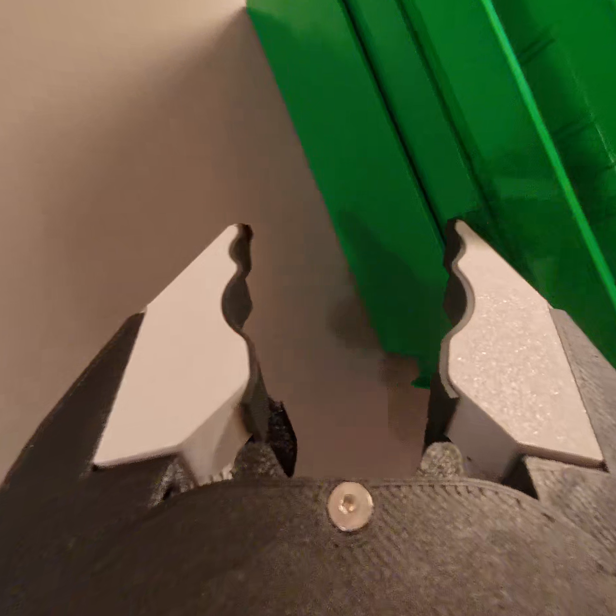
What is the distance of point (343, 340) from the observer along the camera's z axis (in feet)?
0.784

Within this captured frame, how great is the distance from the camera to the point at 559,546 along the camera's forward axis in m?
0.048

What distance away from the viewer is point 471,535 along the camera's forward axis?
0.050 metres

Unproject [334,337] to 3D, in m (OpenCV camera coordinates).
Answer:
(0.019, 0.016, 0.237)

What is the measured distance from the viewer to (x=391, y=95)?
0.454ft

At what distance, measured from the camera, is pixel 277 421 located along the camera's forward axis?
0.220 m

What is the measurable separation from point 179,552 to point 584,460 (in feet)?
0.201

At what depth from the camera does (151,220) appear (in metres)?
0.206

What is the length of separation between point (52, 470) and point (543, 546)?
73 millimetres

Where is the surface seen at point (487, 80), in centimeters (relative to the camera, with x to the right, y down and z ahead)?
(5.8, -7.3, 10.2)

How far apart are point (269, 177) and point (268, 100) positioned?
0.187 feet

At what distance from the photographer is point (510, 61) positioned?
9.5 centimetres

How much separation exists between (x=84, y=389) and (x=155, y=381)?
0.013 m

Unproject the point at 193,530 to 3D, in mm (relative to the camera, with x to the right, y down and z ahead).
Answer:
(-14, 28, 55)

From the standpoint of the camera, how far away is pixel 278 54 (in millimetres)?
215

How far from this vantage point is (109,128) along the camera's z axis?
0.203m
